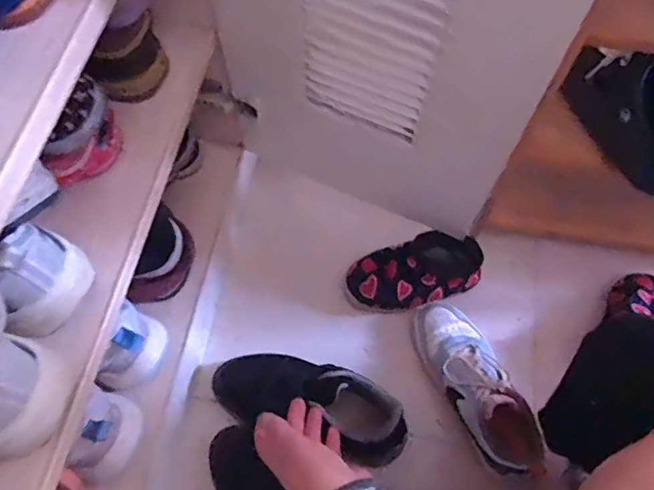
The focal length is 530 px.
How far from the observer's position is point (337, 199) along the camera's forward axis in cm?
88.7

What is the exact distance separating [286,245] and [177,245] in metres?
0.272

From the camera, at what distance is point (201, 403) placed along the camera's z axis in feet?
2.458

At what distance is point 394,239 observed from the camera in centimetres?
89.3

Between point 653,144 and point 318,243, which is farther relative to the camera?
point 318,243

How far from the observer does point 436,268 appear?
0.788 meters

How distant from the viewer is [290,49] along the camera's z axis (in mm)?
601

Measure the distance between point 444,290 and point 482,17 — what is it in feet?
1.380

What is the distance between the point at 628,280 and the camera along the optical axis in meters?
0.770

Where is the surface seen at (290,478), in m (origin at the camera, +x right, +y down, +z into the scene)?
(-0.029, 0.188, 0.420)

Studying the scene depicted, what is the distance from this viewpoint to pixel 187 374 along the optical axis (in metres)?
0.748

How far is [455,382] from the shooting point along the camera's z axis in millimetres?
686

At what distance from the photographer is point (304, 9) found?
0.544 m

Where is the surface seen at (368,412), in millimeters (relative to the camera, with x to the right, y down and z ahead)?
(53, 212, 664)

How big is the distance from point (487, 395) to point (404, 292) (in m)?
0.187

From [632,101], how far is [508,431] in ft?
1.613

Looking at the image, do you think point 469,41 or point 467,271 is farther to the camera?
point 467,271

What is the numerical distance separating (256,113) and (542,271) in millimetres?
497

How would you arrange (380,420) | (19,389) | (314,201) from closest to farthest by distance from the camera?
(19,389) → (380,420) → (314,201)

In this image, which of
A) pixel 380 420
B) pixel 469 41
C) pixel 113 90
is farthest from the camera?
pixel 380 420

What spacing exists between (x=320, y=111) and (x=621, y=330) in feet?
1.640

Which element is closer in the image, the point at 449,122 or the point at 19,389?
the point at 19,389

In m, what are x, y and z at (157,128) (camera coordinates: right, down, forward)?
(-0.191, -0.131, 0.604)
